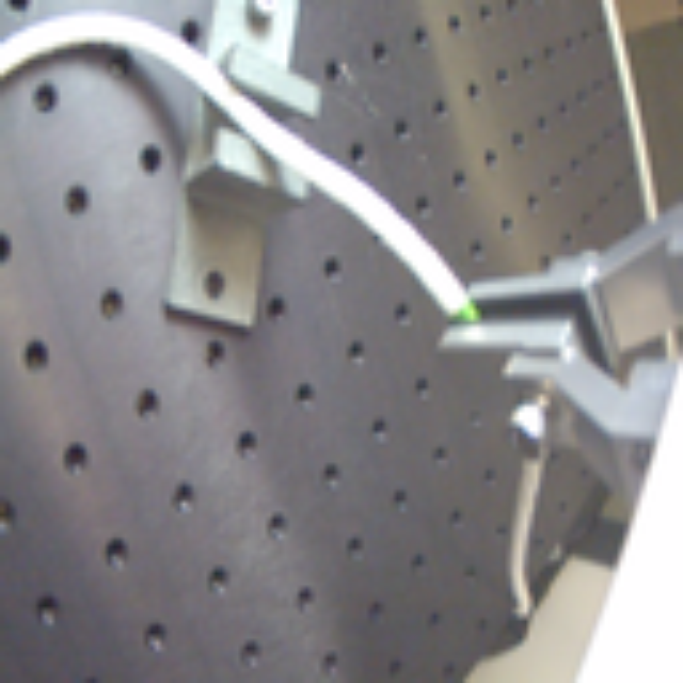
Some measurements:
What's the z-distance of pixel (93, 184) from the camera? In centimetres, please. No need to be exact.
About 15 cm.
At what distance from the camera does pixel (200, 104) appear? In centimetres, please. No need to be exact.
Estimated at 16 cm.
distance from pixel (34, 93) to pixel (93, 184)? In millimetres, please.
Roughly 27 mm in a straight line.
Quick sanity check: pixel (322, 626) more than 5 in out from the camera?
Yep
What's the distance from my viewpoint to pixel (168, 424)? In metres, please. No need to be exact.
That's 0.16 m.
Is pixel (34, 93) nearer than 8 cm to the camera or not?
Nope
